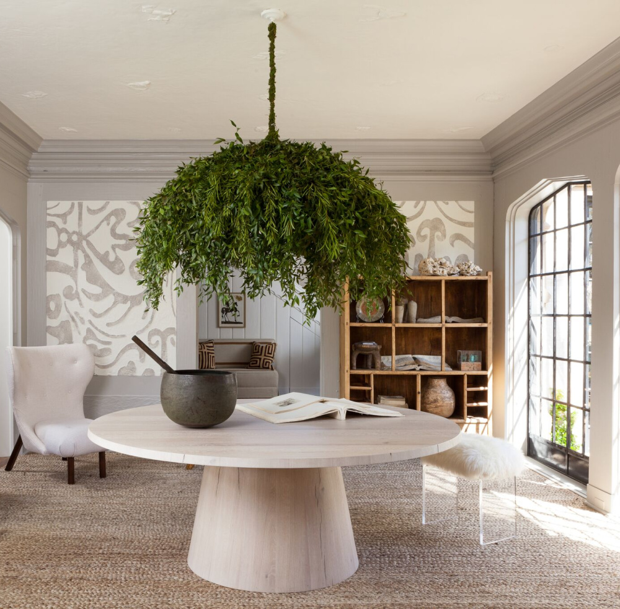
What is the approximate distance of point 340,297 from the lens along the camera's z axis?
2.16 metres

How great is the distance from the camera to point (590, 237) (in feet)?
12.7

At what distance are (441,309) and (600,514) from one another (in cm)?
182

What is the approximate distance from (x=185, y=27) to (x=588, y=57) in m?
2.08

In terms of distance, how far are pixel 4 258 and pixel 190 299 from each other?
1.47m

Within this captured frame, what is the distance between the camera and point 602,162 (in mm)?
3391

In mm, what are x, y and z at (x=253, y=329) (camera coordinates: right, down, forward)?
(-773, 342, 8250)

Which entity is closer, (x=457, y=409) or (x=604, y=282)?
(x=604, y=282)

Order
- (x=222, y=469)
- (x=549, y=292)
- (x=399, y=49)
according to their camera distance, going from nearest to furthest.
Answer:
(x=222, y=469)
(x=399, y=49)
(x=549, y=292)

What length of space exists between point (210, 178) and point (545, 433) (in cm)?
356

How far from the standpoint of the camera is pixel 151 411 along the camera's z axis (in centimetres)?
257

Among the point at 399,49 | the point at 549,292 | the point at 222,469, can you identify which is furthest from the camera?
the point at 549,292

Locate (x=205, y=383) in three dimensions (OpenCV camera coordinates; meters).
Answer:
(-0.37, 0.28, 2.13)

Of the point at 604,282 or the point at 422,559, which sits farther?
the point at 604,282

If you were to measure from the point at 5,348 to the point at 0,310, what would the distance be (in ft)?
0.98

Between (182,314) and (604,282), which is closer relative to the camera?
(604,282)

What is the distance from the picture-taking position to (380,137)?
4.72m

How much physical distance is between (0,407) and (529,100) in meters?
4.44

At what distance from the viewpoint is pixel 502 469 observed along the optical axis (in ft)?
8.95

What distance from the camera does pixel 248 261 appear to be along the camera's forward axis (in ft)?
5.81

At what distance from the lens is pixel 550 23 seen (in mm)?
2797

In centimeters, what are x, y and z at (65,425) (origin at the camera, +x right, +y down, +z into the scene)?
(-160, 79, 393)

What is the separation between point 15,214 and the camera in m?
4.68
